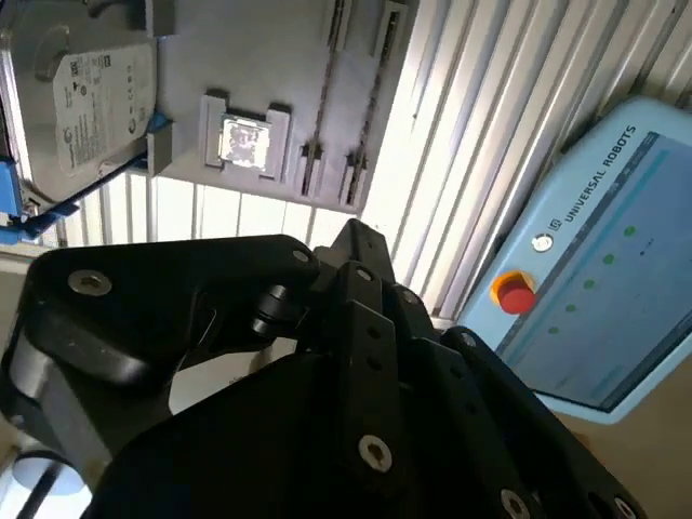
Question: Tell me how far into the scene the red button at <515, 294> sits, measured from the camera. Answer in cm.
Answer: roughly 35.2 cm

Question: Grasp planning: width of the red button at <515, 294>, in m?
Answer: roughly 0.028 m

